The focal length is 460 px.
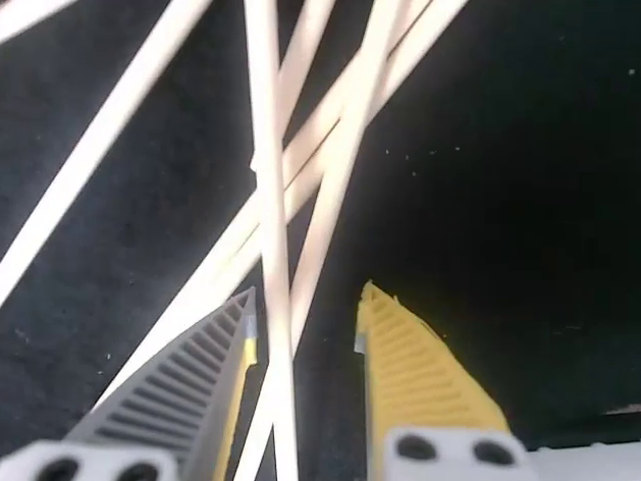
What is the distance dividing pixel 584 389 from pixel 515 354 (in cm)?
2.4

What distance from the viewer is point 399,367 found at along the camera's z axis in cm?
9.8

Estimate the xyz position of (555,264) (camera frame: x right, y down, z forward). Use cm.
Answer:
(6.2, 0.6, 12.4)

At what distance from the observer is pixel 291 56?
0.359 ft

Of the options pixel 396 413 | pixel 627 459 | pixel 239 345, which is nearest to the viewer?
pixel 396 413

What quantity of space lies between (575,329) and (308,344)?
7.4cm

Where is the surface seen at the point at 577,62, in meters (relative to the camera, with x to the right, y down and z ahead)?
(0.058, -0.041, 0.107)

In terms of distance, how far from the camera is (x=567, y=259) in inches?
4.84

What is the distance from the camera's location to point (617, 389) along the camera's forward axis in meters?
0.136

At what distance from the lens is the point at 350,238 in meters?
0.124

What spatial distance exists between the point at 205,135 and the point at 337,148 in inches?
1.34

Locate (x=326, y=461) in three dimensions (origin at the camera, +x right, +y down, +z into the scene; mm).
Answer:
(2, 71, 150)

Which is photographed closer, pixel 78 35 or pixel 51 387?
pixel 78 35

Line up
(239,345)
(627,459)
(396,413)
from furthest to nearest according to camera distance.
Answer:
(627,459)
(239,345)
(396,413)

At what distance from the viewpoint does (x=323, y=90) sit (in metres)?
0.112

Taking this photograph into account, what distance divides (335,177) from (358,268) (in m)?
0.026

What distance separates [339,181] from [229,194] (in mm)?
29

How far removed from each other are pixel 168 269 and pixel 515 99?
0.328 ft

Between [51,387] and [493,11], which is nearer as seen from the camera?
[493,11]

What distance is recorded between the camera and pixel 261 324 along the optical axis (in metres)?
0.133

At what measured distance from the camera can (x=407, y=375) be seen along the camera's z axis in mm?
96

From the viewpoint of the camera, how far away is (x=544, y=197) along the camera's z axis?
0.387ft
